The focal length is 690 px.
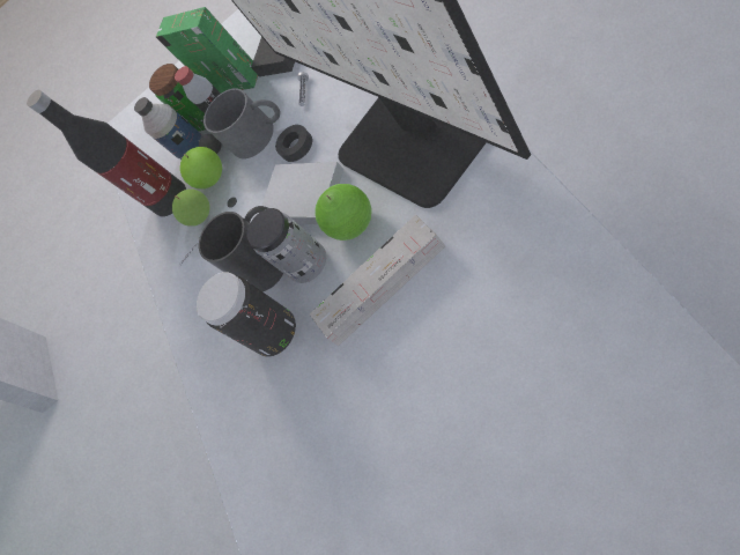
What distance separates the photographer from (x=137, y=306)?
2.120 m

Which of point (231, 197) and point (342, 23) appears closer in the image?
point (342, 23)

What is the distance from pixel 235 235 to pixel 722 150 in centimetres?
106.4

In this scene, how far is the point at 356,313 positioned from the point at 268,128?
0.432 meters

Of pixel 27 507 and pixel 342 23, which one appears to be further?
pixel 27 507

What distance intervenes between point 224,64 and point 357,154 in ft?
1.119

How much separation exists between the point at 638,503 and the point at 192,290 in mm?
733

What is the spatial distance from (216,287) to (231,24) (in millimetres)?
720

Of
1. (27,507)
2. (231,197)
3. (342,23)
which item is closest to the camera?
(342,23)

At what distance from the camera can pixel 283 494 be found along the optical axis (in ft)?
2.940

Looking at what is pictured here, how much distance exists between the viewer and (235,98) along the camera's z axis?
1193mm

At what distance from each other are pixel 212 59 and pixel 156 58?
1609 mm

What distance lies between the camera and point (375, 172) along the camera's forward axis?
3.416 feet

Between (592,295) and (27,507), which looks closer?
(592,295)

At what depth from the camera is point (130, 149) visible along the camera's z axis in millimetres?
1128

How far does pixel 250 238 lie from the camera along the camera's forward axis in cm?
94.9

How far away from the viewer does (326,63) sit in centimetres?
97.5

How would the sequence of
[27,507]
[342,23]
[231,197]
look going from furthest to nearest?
[27,507] → [231,197] → [342,23]

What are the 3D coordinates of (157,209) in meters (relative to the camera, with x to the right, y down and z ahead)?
(-0.378, -0.120, 1.220)

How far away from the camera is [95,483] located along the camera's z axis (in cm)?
189.7

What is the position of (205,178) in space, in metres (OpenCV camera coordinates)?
(-0.281, -0.169, 1.171)

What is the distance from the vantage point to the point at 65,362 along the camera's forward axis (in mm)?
2165

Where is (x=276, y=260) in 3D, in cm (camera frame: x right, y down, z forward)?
(-13.0, -2.3, 95.9)
